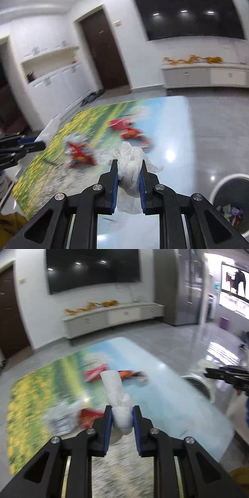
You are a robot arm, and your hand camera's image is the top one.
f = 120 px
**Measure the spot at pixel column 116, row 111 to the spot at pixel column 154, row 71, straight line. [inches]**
Looks like 61.3 in.

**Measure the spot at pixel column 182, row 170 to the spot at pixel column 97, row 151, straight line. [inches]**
Looks like 9.2 in.

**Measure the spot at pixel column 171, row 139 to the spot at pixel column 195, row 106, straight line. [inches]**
Looks like 46.7 in.

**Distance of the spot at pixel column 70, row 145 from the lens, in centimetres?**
The camera is 30.0 cm from the spot at pixel column 70, row 145.

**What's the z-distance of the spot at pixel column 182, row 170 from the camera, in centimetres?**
20.8 cm, roughly.

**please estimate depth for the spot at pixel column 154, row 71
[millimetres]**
Approximately 1784 mm.

